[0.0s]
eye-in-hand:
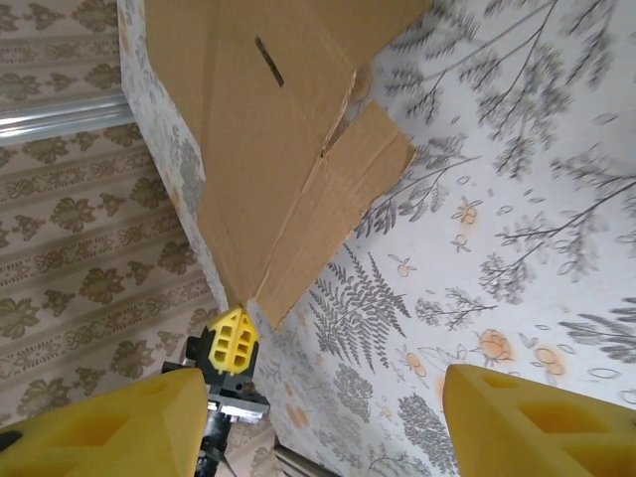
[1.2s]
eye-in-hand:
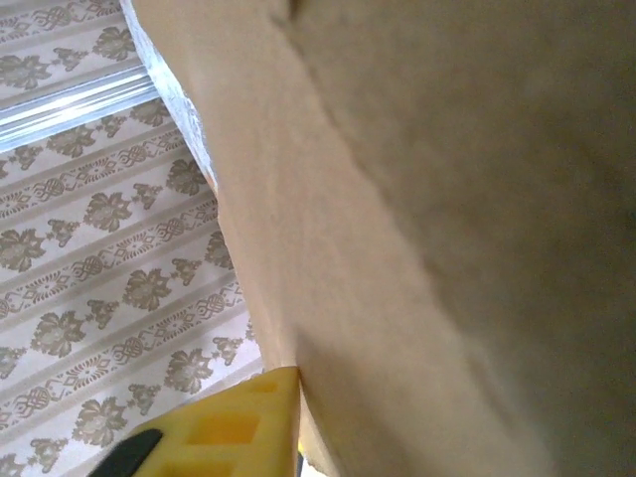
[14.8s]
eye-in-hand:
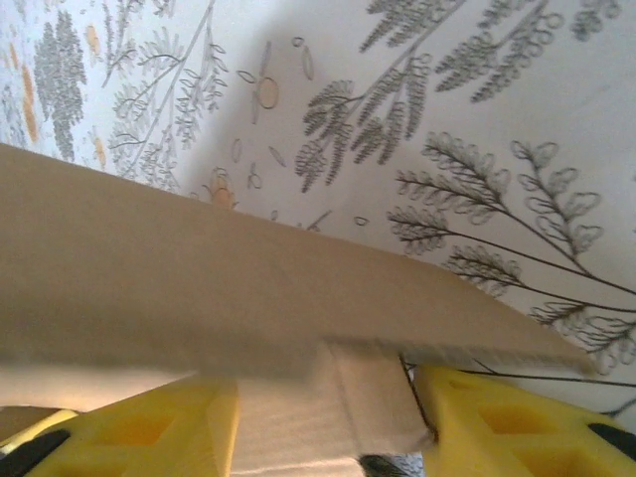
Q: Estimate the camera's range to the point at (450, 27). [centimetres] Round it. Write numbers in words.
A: Seven centimetres
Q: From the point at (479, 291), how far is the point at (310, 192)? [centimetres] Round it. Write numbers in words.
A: Five centimetres
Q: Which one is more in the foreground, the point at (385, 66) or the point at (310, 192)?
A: The point at (385, 66)
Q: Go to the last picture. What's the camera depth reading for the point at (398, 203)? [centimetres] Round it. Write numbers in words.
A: Nine centimetres
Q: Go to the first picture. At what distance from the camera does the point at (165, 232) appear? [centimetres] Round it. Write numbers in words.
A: Seventy-six centimetres
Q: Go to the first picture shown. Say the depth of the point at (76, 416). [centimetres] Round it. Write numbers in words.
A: Seven centimetres
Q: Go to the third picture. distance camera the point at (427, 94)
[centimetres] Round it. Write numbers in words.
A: Eight centimetres
